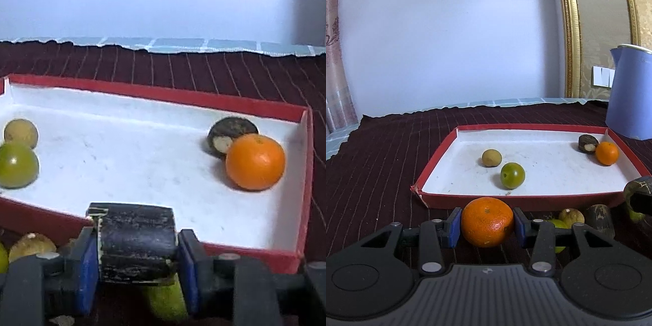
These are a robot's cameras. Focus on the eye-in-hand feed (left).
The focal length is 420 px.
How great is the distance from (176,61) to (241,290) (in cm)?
51.6

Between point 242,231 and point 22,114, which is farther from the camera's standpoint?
point 22,114

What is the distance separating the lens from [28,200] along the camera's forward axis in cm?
28.9

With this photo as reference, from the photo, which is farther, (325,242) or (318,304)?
(325,242)

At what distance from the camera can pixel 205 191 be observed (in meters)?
0.295

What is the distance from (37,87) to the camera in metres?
0.422

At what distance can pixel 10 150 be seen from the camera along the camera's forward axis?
0.291m

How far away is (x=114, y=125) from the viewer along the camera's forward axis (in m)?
0.392

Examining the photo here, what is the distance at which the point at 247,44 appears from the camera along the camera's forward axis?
680 mm

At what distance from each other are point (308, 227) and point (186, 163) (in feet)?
0.368

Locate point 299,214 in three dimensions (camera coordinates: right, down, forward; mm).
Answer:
(82, 31, 240)

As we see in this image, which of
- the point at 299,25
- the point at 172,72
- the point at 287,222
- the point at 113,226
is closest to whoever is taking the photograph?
the point at 113,226

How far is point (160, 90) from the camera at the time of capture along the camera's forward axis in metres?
0.382

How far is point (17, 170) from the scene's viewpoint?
11.38 inches

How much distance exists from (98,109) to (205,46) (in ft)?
1.051

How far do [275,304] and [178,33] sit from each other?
0.925 m

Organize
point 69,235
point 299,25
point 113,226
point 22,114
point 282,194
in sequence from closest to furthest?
point 113,226
point 69,235
point 282,194
point 22,114
point 299,25

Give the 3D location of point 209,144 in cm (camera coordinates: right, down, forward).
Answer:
(3.8, -1.4, 33.7)

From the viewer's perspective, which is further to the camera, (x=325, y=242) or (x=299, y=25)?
(x=299, y=25)

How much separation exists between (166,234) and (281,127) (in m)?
0.247

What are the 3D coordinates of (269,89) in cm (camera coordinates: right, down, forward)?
(12.7, -8.5, 48.0)

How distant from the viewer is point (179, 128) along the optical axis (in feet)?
1.252

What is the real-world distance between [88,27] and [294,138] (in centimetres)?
78.4
